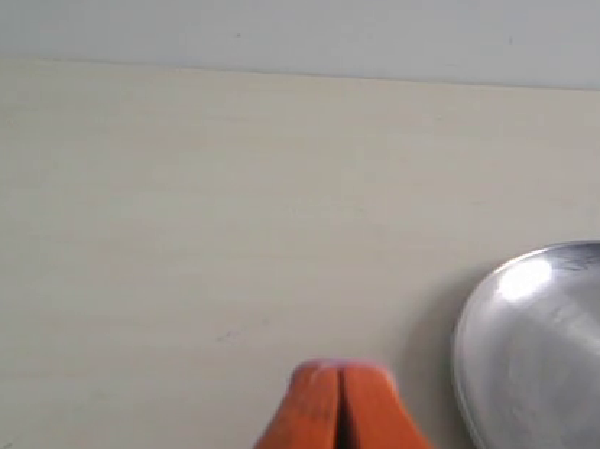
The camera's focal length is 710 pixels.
I need the actual distance from the point at (326, 104) to the point at (38, 275), not the on-screen one.

The estimated distance from the point at (38, 275) to the point at (326, 104) is 29.6 cm.

Distance from the point at (86, 185) to the point at (505, 351)?

The straight-line distance between the point at (505, 351) and the point at (86, 185) is 29.2 cm.

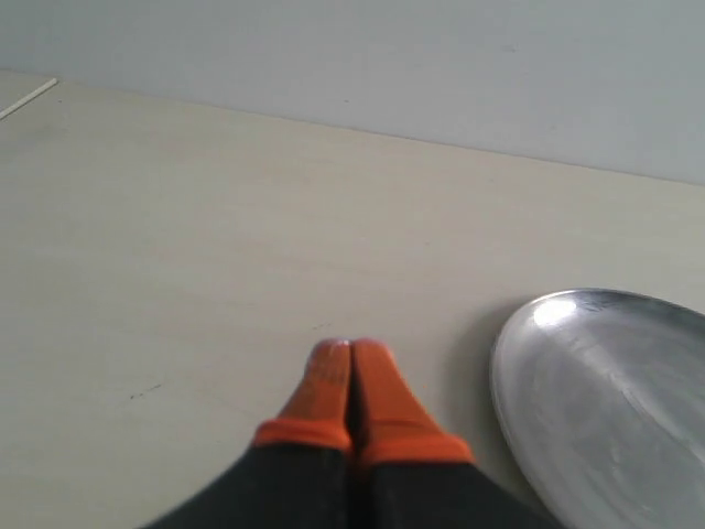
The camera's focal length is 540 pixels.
I need the actual distance from the point at (93, 310) to the point at (39, 460), not the on-screen one.

The estimated distance from the point at (39, 460) to the point at (93, 310) is 10.9 cm.

Distance from the point at (702, 379) to the point at (79, 168)?

The straight-line distance between the point at (79, 168) and the point at (702, 379) is 53.8 cm.

